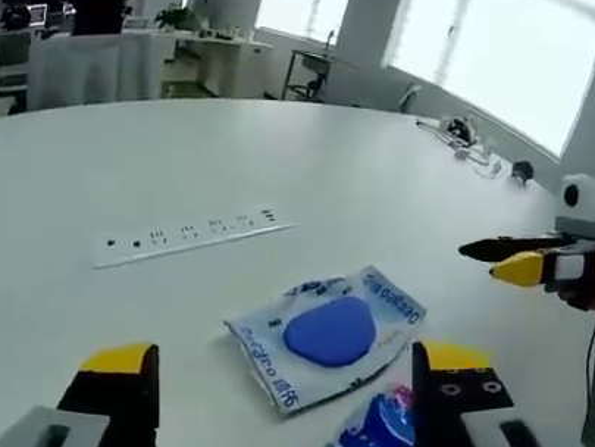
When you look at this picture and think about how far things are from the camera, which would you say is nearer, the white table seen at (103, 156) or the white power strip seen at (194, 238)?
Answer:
The white power strip.
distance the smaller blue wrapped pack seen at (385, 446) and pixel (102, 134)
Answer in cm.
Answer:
70 centimeters.
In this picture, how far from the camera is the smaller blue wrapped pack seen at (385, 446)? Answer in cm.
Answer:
20 centimeters.
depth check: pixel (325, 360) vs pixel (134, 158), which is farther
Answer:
Pixel (134, 158).
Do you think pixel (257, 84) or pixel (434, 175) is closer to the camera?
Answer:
Pixel (434, 175).
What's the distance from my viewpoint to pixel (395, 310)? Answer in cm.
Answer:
35 centimeters.
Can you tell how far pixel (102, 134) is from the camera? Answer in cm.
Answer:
54 centimeters.
